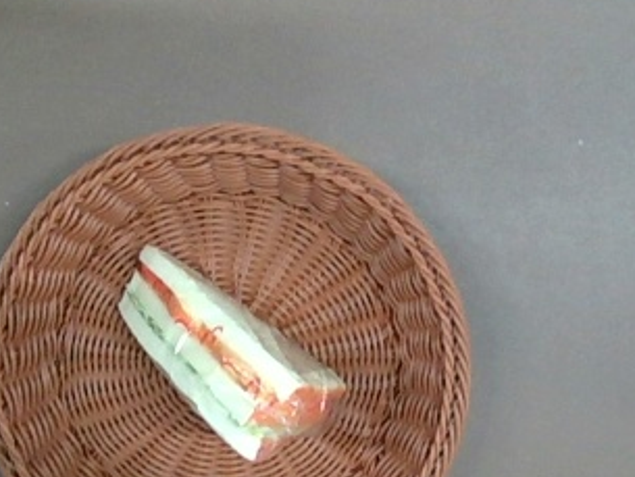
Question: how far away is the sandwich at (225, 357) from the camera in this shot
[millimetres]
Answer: 430 mm

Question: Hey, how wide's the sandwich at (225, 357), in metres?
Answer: 0.058 m

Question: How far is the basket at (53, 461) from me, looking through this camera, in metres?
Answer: 0.512 m

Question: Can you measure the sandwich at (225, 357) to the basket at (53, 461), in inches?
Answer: 6.2 in

